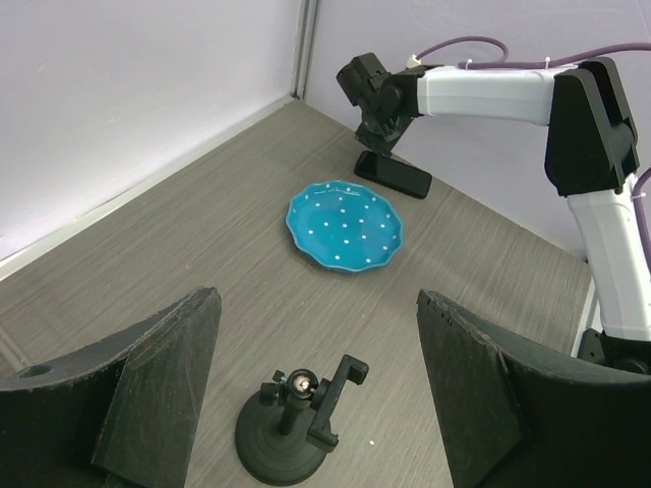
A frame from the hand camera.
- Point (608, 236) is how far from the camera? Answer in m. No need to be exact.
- Roughly 0.44 meters.
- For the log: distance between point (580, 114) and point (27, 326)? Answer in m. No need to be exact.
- They're about 0.67 meters apart.
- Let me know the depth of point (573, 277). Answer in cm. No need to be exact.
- Its depth is about 72 centimeters.
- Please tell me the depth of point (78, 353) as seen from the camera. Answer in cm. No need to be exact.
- That's 9 centimeters.
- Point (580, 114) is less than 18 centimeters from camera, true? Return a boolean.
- false
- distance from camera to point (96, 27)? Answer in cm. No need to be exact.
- It's roughly 50 centimeters from the lens.
